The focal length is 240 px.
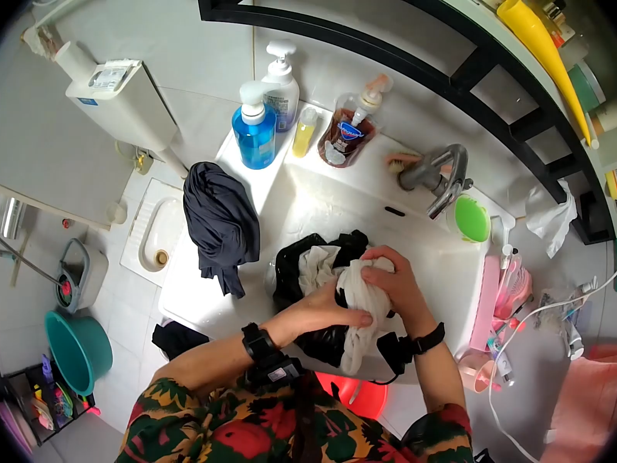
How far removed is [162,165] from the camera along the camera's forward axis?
1.250 m

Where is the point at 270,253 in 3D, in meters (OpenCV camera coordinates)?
(-0.087, 0.050, 0.530)

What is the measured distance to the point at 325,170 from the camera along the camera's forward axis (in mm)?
474

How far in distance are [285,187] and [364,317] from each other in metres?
0.324

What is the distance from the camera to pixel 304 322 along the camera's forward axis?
0.289 metres

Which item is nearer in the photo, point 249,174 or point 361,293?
point 361,293

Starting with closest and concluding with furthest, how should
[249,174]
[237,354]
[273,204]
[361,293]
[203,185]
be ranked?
1. [237,354]
2. [361,293]
3. [203,185]
4. [249,174]
5. [273,204]

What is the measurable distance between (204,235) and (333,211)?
1.097 ft

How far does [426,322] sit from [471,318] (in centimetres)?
30.0

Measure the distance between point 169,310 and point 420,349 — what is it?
0.433 m

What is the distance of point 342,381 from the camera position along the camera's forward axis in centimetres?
95.3

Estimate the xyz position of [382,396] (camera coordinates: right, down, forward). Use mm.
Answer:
(297, 668, 754)

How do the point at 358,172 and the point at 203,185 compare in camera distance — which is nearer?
the point at 203,185

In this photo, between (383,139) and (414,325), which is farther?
(383,139)

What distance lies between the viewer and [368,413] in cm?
75.4

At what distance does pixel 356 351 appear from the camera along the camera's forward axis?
0.288 m

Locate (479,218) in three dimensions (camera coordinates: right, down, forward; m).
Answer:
(0.440, -0.034, 0.494)

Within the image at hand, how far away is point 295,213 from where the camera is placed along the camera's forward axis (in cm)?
57.1

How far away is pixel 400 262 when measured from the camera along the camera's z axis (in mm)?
333

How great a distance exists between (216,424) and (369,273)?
0.288 metres

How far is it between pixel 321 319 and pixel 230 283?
0.590 ft

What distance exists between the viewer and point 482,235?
0.500 metres

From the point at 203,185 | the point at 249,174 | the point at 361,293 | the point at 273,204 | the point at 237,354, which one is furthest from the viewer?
the point at 273,204
